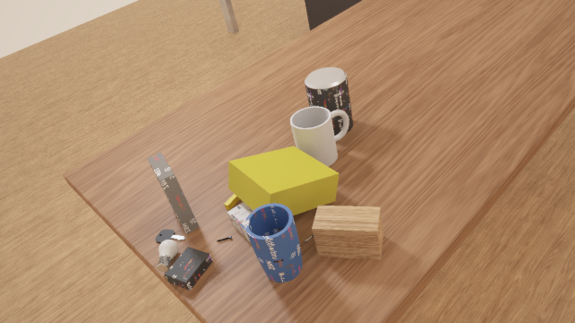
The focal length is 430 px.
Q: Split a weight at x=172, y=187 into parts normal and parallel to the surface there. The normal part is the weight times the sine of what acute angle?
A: 0°
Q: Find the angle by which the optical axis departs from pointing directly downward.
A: 53°
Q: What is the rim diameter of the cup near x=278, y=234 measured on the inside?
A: 2.0 inches
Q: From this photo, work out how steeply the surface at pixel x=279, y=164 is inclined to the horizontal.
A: 19°
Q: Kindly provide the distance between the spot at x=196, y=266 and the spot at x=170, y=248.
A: 2.2 inches
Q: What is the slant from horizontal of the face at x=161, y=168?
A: 0°
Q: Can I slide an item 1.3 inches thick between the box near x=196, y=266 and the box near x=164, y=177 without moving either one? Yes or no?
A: Yes
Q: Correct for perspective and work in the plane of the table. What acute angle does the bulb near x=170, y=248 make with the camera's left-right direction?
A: 89°
